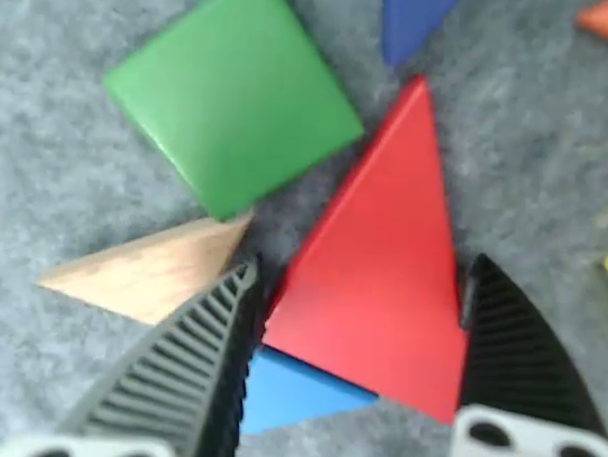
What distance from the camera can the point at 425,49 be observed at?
0.315 feet

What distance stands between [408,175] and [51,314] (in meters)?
0.091

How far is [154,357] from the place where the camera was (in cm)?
8.9

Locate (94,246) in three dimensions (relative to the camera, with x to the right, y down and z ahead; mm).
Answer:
(-47, 4, 116)

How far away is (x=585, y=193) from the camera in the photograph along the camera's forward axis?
11.0cm

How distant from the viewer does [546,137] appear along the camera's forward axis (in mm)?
103

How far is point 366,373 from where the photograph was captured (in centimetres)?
12.0

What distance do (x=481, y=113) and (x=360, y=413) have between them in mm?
85

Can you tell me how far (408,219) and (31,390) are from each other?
0.107 metres

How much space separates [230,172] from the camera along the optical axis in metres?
0.097

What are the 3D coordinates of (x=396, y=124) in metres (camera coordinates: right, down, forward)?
(0.017, -0.019, 0.094)

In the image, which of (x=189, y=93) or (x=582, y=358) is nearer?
(x=189, y=93)

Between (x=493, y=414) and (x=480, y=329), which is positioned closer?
(x=493, y=414)

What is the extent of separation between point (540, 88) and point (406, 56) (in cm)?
3.0

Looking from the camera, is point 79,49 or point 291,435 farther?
point 291,435

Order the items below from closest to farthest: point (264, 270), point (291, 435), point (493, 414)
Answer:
1. point (493, 414)
2. point (264, 270)
3. point (291, 435)

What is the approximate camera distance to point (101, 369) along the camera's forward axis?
13.1 centimetres

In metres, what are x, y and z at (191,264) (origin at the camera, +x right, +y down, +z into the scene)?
(-0.023, 0.007, 0.106)

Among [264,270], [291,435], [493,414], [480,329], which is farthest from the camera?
[291,435]

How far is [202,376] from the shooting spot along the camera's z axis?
87 mm

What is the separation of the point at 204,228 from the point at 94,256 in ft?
0.083

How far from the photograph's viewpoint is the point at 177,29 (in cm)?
8.5

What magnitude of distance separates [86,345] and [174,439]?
63 millimetres
